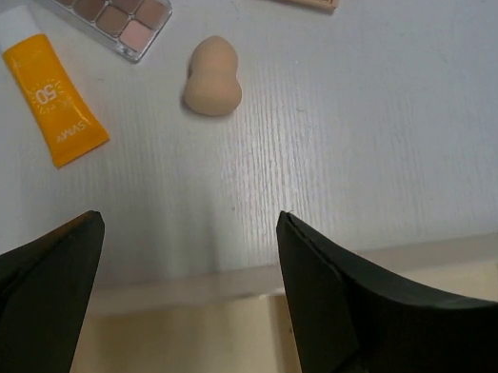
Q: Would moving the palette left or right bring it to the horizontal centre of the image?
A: right
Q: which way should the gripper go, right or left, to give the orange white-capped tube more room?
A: right
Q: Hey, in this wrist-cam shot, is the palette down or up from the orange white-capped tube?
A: up
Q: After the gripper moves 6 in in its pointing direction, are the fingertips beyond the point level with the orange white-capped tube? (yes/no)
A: yes
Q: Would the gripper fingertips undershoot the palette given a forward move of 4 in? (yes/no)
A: yes
